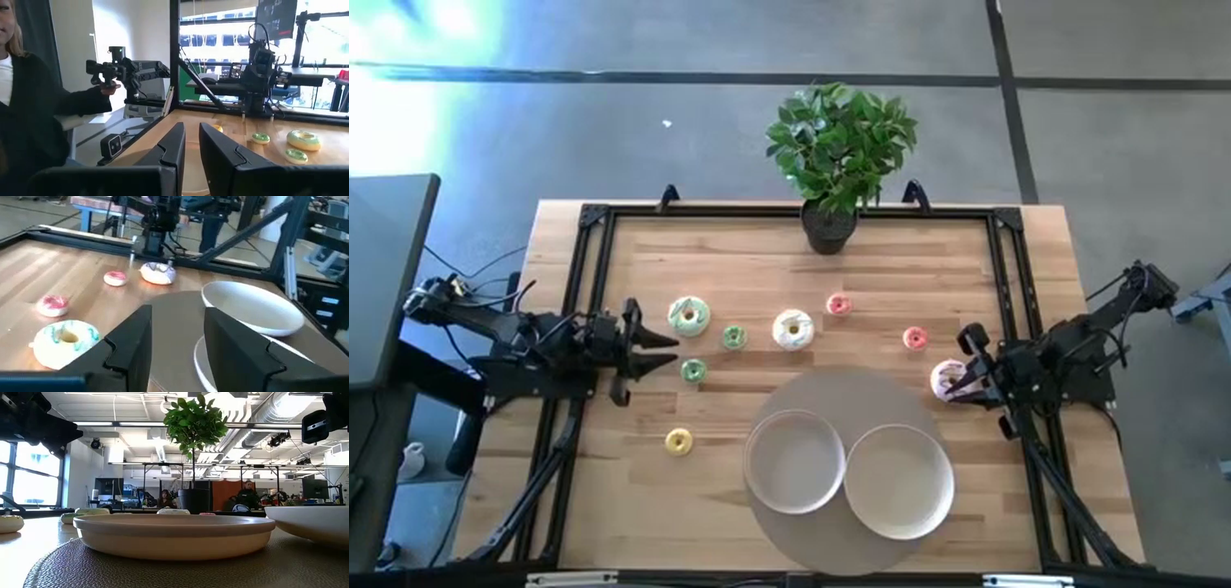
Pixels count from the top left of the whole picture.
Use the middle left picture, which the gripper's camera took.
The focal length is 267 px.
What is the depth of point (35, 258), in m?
0.666
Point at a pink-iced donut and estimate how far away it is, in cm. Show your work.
Position in the image: (115, 278)
Endpoints: (103, 278), (127, 278)
Size in the image = 127 - 103 = 24 px
True size ~ 5.1 cm
Distance from the camera = focal length * true size / size in the image = 267 * 5.1 / 24 = 56.7 cm
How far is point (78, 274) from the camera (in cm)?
62.5
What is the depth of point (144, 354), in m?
0.080
